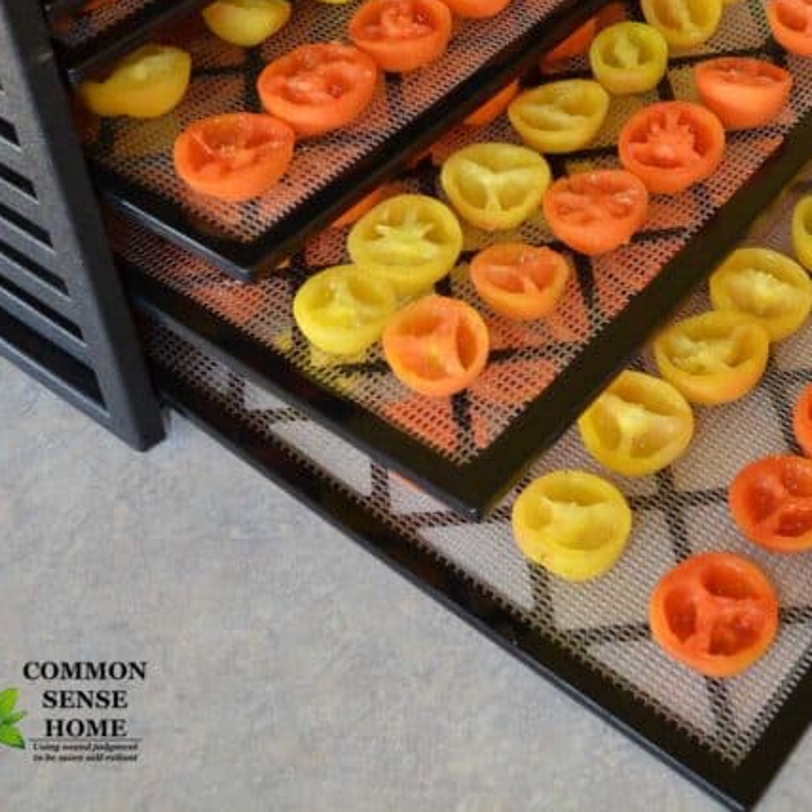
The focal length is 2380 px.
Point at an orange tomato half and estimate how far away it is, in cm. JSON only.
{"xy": [714, 613], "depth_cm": 110.0}
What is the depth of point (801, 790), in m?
1.080
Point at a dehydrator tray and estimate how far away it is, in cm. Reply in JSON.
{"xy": [522, 351], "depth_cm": 113.7}
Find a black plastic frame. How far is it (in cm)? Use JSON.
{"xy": [596, 355], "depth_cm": 112.1}
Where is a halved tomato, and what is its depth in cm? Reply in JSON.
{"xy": [317, 88], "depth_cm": 115.5}
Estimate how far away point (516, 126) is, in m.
1.242
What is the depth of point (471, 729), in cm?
111.1
